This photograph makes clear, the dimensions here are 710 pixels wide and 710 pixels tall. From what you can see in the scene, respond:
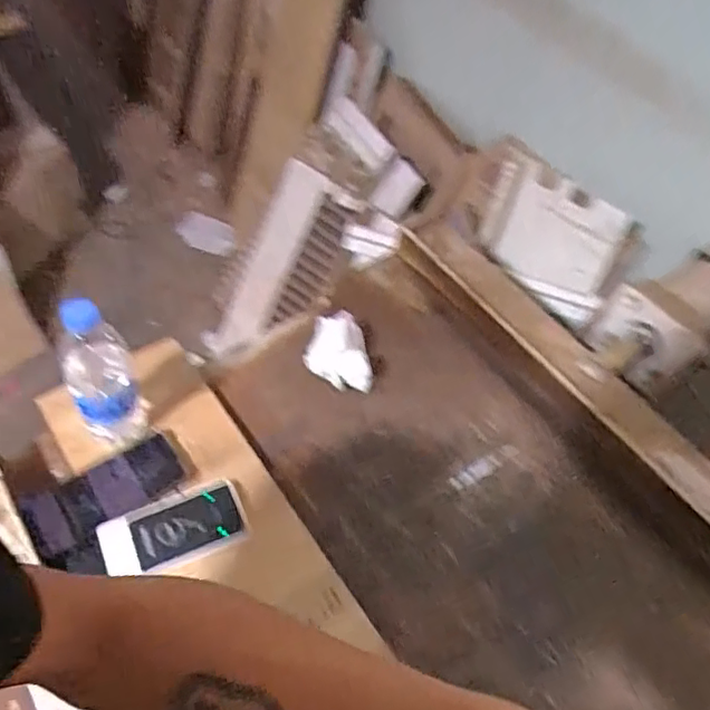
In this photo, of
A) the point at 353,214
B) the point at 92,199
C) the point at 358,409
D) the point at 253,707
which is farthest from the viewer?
the point at 92,199

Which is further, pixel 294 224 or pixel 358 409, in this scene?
pixel 294 224

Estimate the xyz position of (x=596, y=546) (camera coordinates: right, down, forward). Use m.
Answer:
(0.273, 0.217, 0.718)

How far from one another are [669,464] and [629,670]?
23.3 centimetres

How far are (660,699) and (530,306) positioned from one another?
1.595 feet

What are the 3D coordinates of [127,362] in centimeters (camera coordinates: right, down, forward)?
(-25.2, 0.8, 69.0)

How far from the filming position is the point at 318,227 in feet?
4.553

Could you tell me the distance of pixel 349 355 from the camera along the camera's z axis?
80.8 centimetres

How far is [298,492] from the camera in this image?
2.418 feet

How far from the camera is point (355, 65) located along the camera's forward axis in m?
1.325

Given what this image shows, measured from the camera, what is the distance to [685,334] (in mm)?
870

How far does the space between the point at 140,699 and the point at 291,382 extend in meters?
0.521

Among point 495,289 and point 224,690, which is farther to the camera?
point 495,289

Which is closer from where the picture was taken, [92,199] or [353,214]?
[353,214]

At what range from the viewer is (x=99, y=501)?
2.218ft

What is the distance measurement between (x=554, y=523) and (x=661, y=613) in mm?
139

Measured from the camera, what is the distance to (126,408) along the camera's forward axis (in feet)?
2.243

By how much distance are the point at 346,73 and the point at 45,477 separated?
1.059 meters

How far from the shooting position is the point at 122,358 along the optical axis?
684 millimetres

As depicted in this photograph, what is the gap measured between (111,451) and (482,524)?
44.3 cm

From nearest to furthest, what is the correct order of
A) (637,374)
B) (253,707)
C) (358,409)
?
1. (253,707)
2. (358,409)
3. (637,374)

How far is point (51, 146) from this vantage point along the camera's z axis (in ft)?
4.735

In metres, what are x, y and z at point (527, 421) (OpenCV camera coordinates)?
(0.219, 0.085, 0.805)
